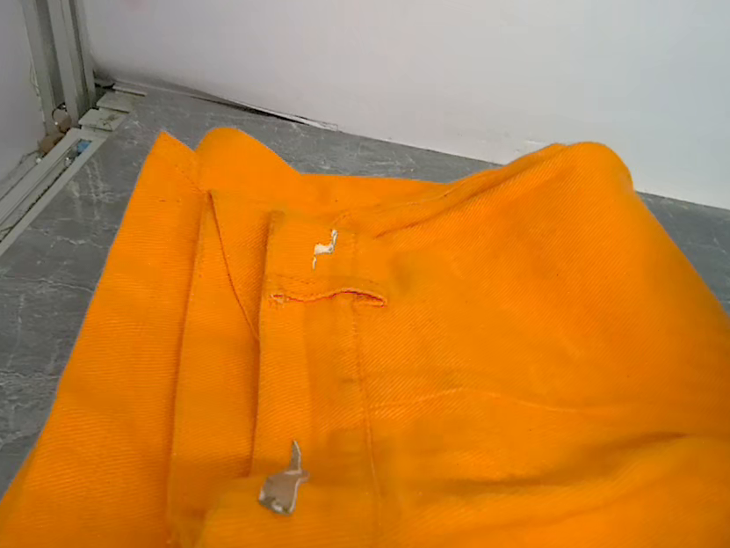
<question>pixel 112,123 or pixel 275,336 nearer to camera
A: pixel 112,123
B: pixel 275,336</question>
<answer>B</answer>
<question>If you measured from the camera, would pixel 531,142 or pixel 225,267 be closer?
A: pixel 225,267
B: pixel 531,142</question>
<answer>A</answer>
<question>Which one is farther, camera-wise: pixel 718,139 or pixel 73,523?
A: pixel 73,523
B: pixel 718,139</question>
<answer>B</answer>
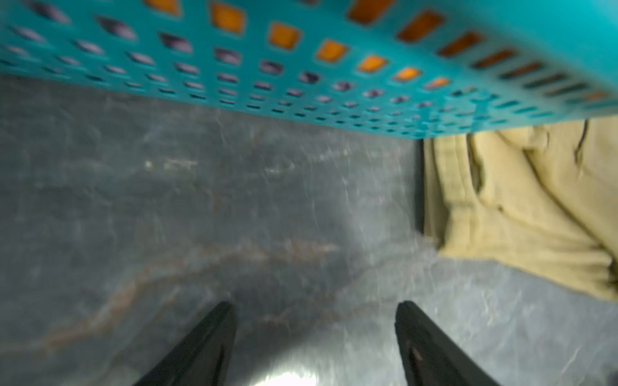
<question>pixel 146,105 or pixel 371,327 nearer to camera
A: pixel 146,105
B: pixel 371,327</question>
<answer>A</answer>
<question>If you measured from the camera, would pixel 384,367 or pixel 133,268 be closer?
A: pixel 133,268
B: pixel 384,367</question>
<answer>A</answer>
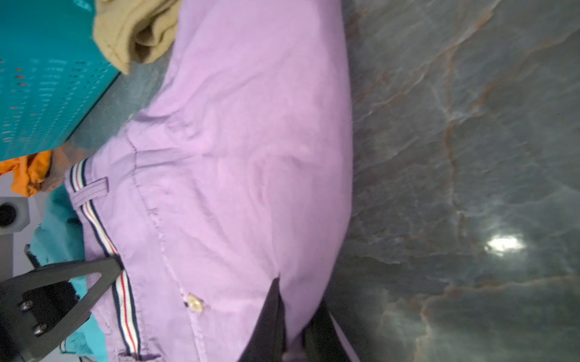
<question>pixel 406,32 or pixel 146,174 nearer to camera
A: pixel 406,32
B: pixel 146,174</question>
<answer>A</answer>
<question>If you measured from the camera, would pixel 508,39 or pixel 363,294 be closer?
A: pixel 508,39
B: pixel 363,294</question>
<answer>A</answer>
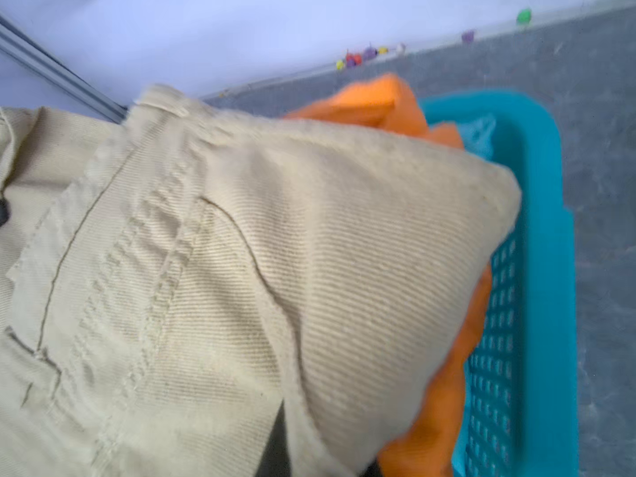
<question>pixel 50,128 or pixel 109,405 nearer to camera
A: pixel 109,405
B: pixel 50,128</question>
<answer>A</answer>
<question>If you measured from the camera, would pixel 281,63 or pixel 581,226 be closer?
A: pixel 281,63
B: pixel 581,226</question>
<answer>B</answer>
